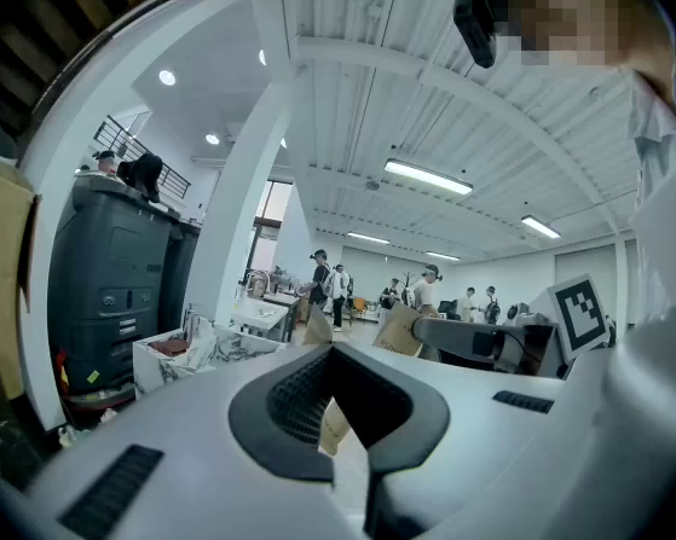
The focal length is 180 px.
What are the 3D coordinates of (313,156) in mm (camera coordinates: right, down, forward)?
(-359, -1743, 2471)

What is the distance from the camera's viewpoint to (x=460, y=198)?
9.023 ft

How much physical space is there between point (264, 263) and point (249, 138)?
5733 millimetres

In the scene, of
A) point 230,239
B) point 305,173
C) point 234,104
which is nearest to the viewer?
point 230,239

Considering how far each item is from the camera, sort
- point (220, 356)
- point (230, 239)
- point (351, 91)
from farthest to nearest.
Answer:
point (351, 91)
point (230, 239)
point (220, 356)

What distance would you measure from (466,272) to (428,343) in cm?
612.6

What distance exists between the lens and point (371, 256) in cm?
555.3

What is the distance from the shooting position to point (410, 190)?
2.855 metres

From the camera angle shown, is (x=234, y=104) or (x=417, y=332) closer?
(x=417, y=332)

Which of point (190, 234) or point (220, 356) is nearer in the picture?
point (220, 356)

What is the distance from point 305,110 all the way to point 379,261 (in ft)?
14.922

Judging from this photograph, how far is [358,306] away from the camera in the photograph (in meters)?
5.562

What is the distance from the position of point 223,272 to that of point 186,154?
23.619 feet

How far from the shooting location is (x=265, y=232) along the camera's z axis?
20.968 ft

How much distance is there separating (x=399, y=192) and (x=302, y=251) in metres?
4.022

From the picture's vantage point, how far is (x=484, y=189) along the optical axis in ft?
7.498

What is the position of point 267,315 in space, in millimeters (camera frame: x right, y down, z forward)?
(-578, 390, 1445)

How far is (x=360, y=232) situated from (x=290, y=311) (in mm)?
3094

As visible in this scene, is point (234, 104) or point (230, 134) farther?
point (230, 134)

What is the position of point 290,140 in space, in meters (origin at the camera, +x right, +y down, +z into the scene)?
(-0.580, -1.615, 1.910)

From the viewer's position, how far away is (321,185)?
3.326 meters

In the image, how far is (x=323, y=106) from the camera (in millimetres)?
1536

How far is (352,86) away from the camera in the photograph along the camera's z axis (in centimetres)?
123.8
